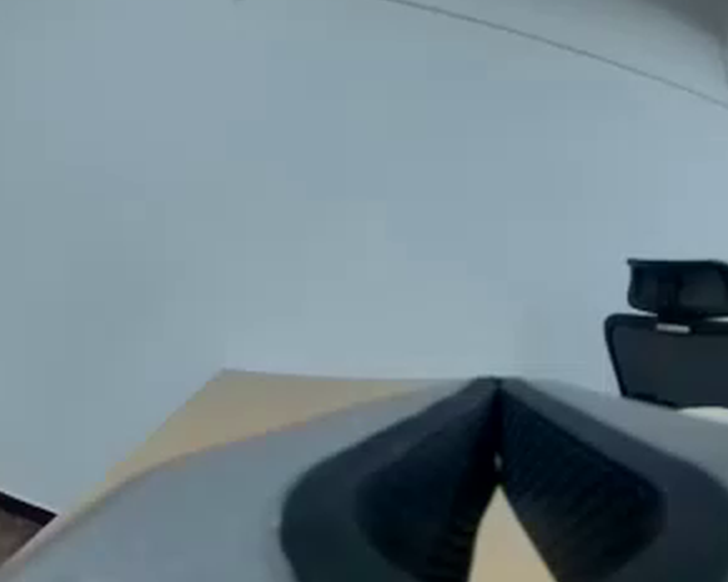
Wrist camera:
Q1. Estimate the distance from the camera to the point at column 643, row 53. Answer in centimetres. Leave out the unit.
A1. 131

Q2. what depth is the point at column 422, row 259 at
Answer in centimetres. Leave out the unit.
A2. 129

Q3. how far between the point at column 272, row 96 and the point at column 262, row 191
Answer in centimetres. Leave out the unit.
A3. 35

